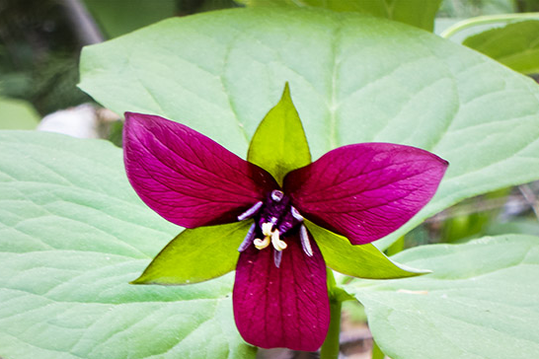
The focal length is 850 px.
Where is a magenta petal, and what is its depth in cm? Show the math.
Location: (366, 189)
Edge pixels: (292, 199), (446, 171)
Apparent size = √((446 - 292)² + (199 - 171)²) = 157 px
Real size ≈ 3.0 cm
Distance from the camera = focal length × real size / apparent size = 850 × 3.0 / 157 = 16.2 cm
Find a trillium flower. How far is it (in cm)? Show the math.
Location: (274, 211)
Edge pixels: (131, 184), (400, 226)
Apparent size = √((400 - 131)² + (226 - 184)²) = 272 px
Real size ≈ 5.4 cm
Distance from the camera = focal length × real size / apparent size = 850 × 5.4 / 272 = 16.9 cm
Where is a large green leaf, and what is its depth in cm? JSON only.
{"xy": [342, 92], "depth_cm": 21.4}
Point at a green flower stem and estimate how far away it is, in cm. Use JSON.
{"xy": [511, 18], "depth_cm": 23.3}
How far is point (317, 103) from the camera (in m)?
0.214
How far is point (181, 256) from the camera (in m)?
0.169
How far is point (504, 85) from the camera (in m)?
0.215
